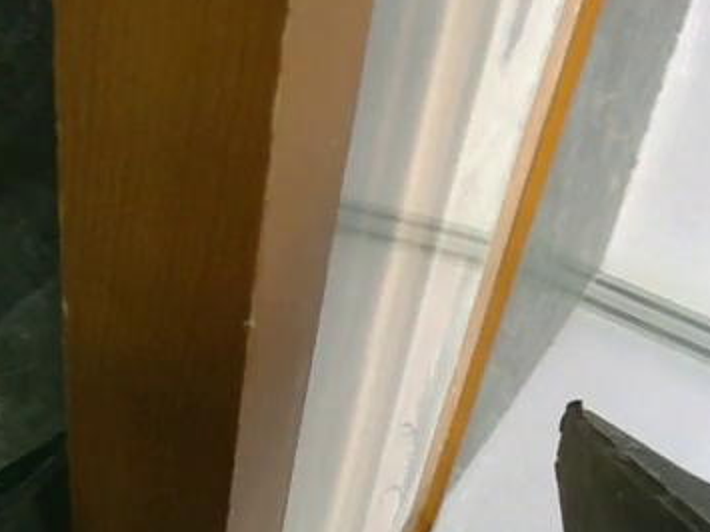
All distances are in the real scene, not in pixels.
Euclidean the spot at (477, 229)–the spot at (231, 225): 0.281 meters.
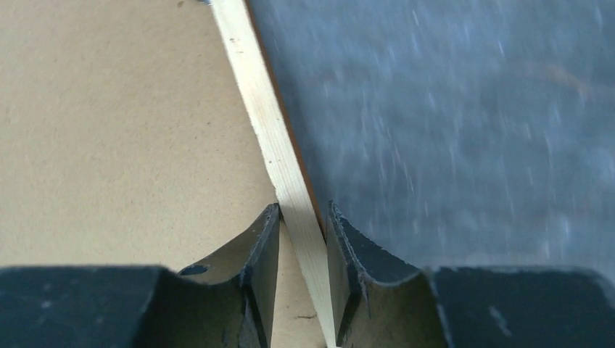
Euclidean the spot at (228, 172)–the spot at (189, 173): 0.021 meters.
